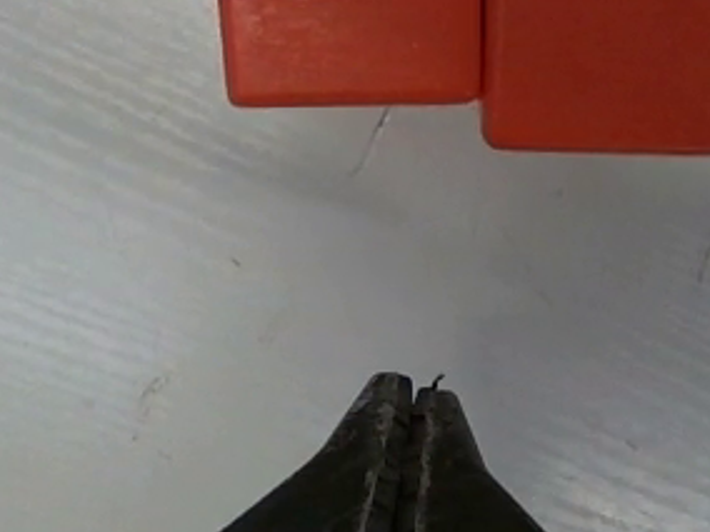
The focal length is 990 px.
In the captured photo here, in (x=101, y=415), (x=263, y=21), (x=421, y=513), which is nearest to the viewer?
(x=421, y=513)

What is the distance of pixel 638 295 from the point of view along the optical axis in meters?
0.180

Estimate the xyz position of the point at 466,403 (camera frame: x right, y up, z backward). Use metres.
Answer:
(0.022, -0.027, -0.189)

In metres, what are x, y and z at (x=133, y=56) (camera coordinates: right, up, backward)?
(-0.038, 0.036, -0.174)

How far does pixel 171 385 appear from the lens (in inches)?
7.58

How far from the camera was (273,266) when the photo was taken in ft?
0.602

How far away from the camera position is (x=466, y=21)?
11.0 cm

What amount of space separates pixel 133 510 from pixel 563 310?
0.313ft

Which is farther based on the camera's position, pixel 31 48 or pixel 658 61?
pixel 31 48

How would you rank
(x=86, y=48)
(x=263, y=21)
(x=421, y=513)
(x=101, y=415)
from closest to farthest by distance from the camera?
(x=421, y=513), (x=263, y=21), (x=86, y=48), (x=101, y=415)

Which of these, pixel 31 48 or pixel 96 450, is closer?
pixel 31 48

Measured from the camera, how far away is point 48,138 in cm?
17.9

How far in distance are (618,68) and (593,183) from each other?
6.6 cm

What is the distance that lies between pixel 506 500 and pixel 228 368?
4.03 inches

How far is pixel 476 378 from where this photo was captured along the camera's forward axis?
0.187 m

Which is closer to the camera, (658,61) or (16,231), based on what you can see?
(658,61)

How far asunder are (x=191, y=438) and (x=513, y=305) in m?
0.068

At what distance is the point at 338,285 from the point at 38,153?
5.8 cm

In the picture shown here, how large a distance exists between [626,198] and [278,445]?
3.24 inches

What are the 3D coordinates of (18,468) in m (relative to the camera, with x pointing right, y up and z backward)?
(-0.066, -0.040, -0.201)

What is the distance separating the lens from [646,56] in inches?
4.31

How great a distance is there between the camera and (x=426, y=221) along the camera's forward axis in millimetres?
179

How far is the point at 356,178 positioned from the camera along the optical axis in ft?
0.582
